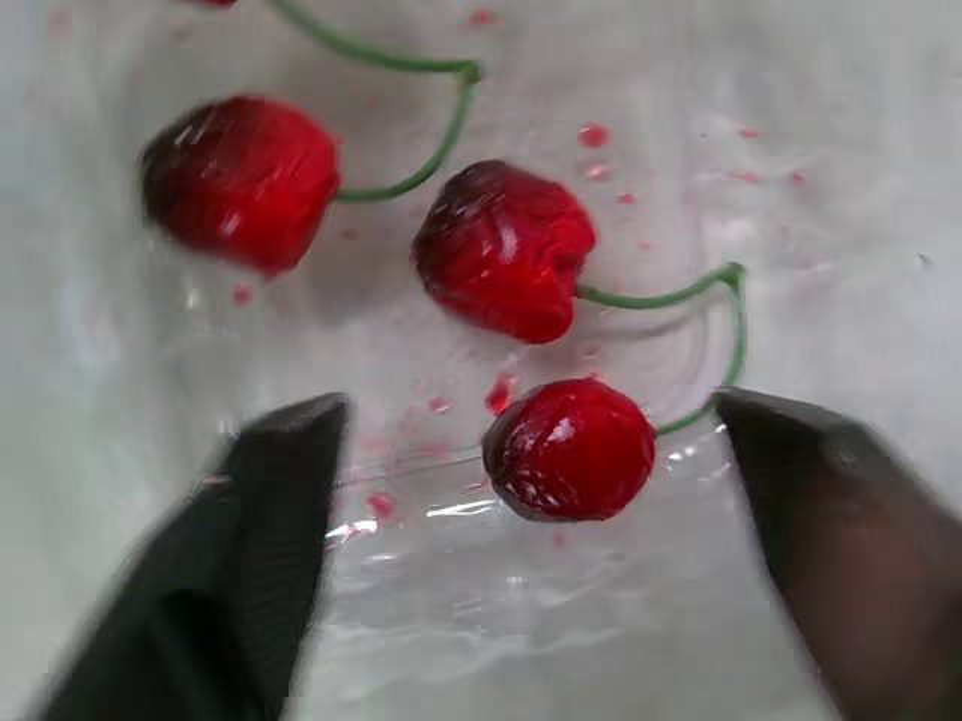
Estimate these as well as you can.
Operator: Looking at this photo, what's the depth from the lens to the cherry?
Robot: Around 99 millimeters
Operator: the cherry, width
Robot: Around 29 millimeters
